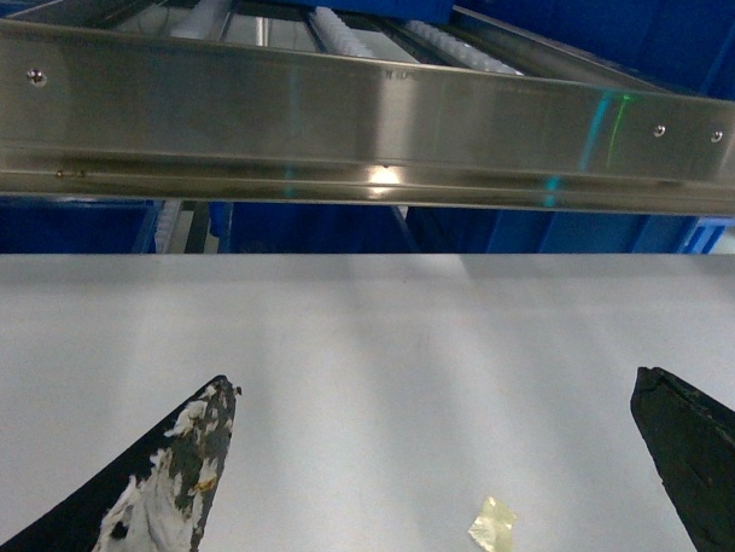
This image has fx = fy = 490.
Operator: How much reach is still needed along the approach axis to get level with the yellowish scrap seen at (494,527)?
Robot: 0.095 meters
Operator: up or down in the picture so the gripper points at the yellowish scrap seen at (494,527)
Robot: down
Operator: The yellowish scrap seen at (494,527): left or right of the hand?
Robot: right
